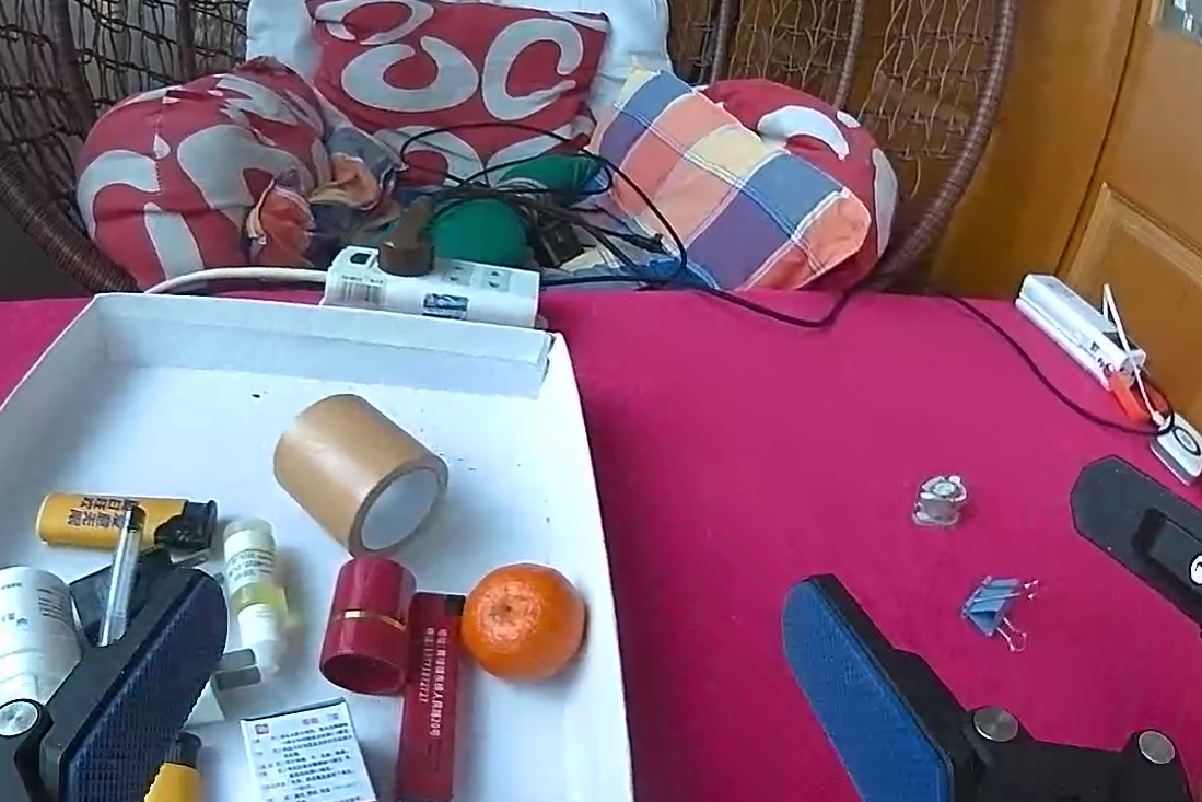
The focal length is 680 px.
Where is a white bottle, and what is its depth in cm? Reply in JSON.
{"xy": [247, 551], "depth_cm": 22.6}
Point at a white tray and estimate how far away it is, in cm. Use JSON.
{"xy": [156, 394], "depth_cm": 31.4}
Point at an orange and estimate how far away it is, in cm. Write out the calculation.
Location: (521, 616)
Endpoints: (462, 621), (584, 621)
Apparent size = 584 - 462 = 122 px
True size ≈ 4.0 cm
Depth = focal length · true size / apparent size = 680 · 4.0 / 122 = 22.3 cm
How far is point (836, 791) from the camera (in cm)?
19.0
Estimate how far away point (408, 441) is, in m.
0.25
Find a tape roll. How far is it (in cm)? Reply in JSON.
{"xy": [357, 473], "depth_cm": 23.1}
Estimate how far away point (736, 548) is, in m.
0.28
